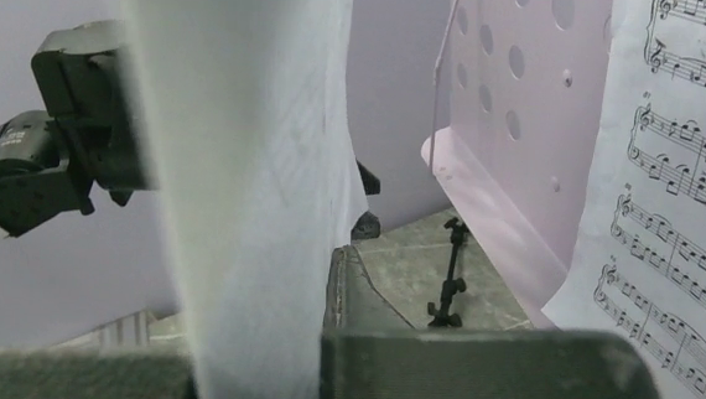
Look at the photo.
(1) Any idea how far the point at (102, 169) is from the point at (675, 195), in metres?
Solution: 0.354 m
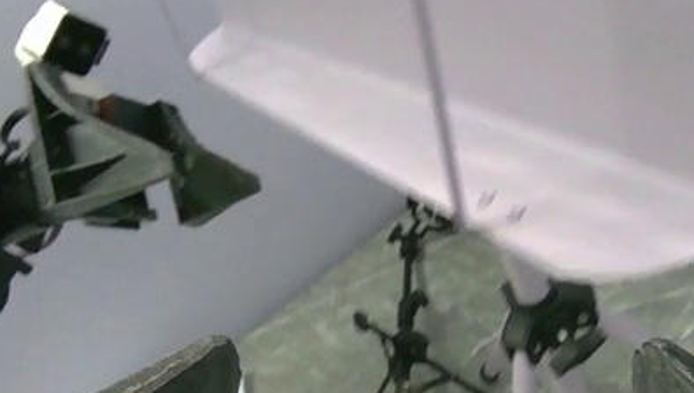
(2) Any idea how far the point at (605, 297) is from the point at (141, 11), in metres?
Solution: 0.560 m
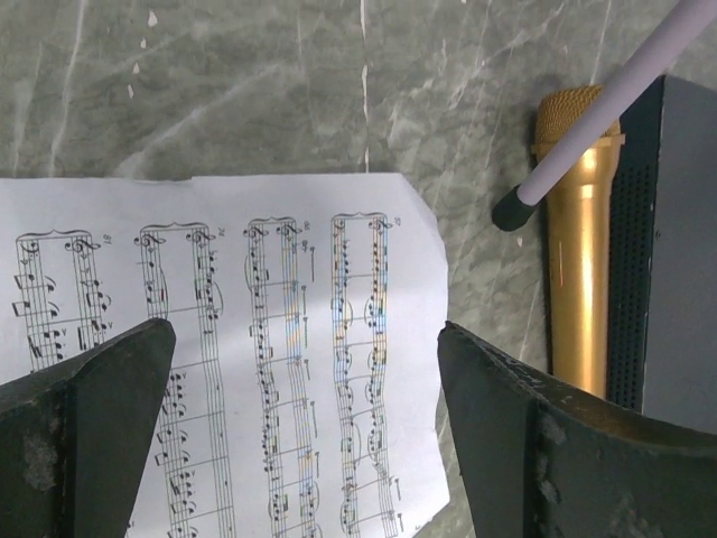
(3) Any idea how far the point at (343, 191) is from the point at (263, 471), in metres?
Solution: 0.138 m
